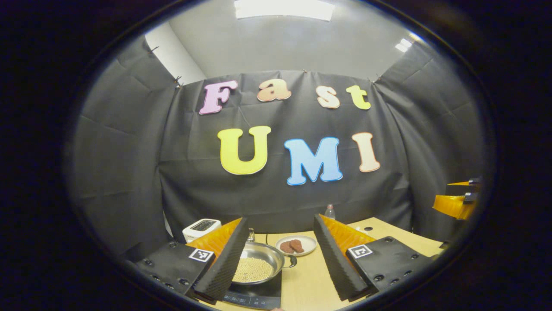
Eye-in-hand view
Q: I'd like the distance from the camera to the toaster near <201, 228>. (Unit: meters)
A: 0.51 metres.
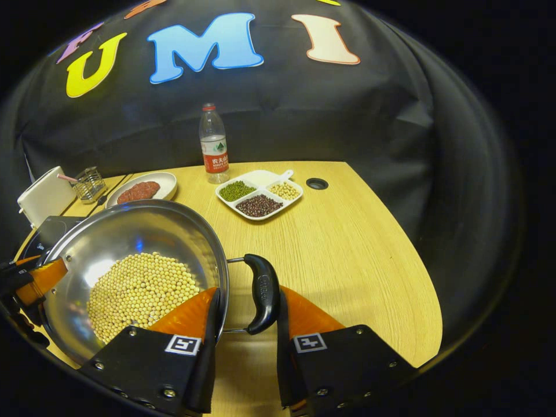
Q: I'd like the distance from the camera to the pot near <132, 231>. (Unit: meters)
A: 0.20 metres.
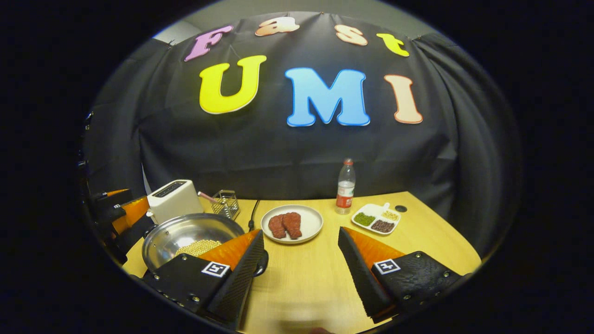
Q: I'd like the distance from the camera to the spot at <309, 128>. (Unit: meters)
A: 0.57 metres.
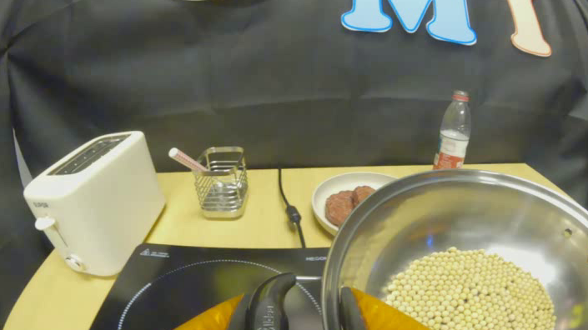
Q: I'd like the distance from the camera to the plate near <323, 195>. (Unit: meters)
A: 0.48 metres.
